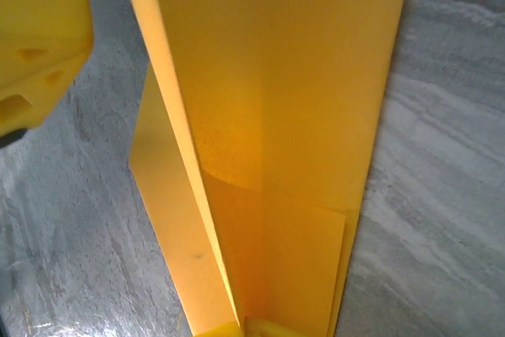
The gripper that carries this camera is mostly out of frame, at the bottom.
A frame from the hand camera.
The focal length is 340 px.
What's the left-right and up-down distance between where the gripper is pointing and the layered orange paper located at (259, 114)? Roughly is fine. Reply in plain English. 0.00 m right and 0.05 m up in the gripper's own frame.
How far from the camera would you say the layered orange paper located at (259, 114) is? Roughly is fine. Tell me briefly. Estimated at 0.10 m.
